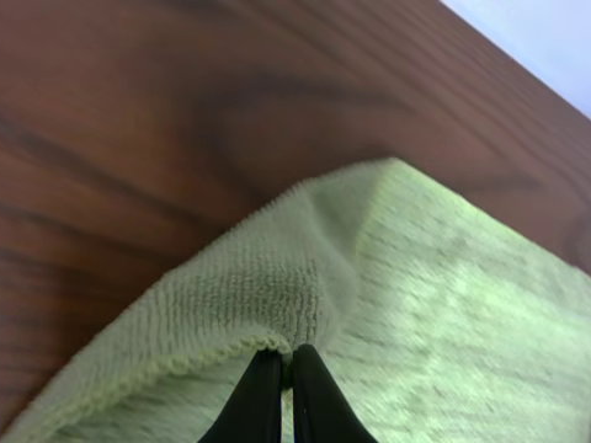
What forward advance puts the fingertips level with the cloth at (368, 270)? Answer in a sentence.
Counting only the direction the gripper points, the cloth at (368, 270) is ahead of the jaw tips by 0.062 meters.

What left-right shift would put the TCP in line with the cloth at (368, 270)? Answer in a sentence.
Measured sideways from the fingers, the position of the cloth at (368, 270) is 0.035 meters to the right.

